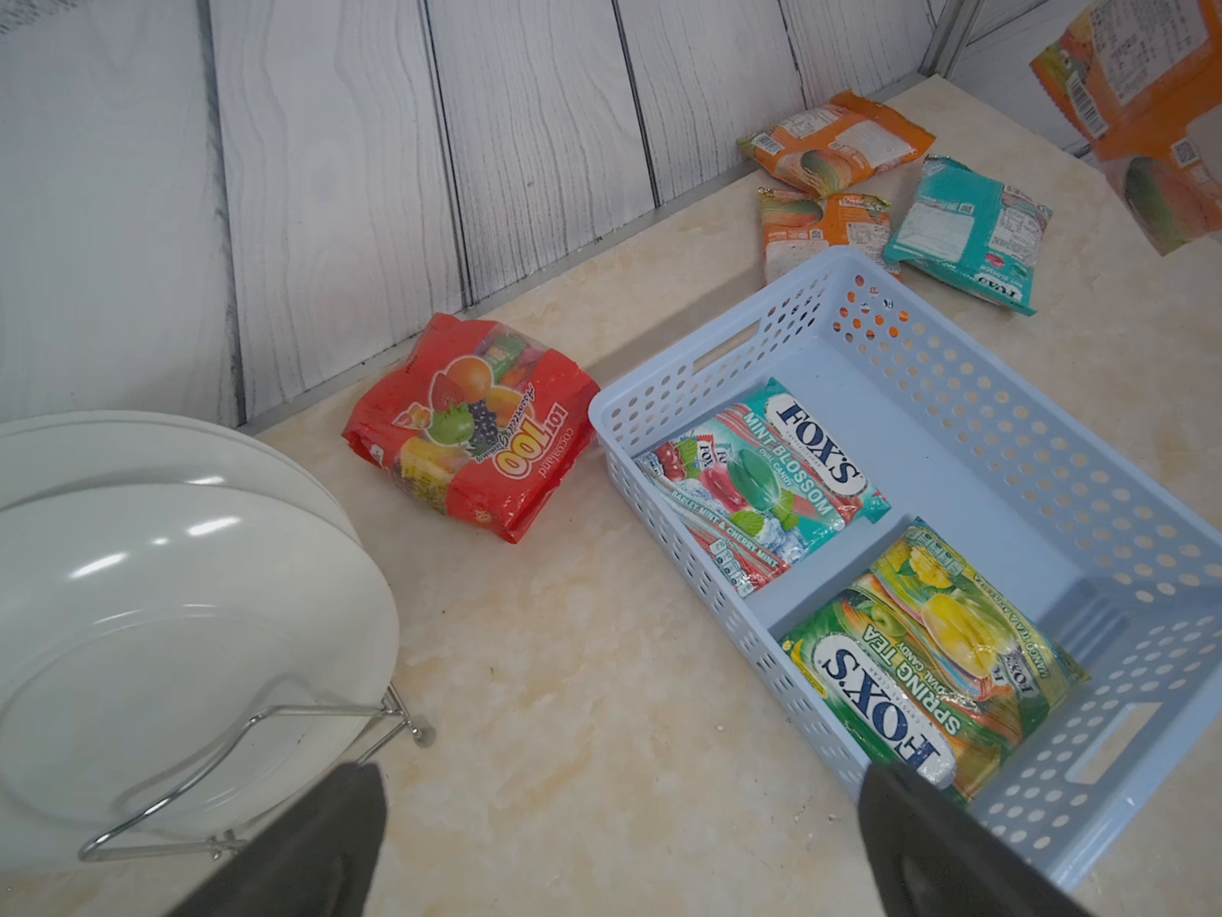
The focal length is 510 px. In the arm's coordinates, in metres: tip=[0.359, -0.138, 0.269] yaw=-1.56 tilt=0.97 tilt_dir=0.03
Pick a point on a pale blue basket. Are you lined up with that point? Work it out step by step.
Pale blue basket: pixel (1005, 445)
Spot straight below the gripper: (616, 779)
Error right in the picture ~ 0.276 m
Error up in the picture ~ 0.192 m
Picture right, in the arm's axes = (cos(yaw), sin(yaw)) = (cos(-1.56), sin(-1.56)) = (0.011, -1.000)
Picture up, in the arm's axes = (-sin(yaw), cos(yaw)) = (1.000, 0.011)
Move = error right * picture right + error up * picture up = 0.276 * (0.011, -1.000) + 0.192 * (1.000, 0.011) = (0.195, -0.274) m
Goal = tip + move = (0.359, -0.138) + (0.195, -0.274) = (0.554, -0.412) m
Length of the move = sqrt(0.195**2 + (-0.274)**2) = 0.336 m
Lined up (within 0.02 m)? 0.336 >= 0.02, so no
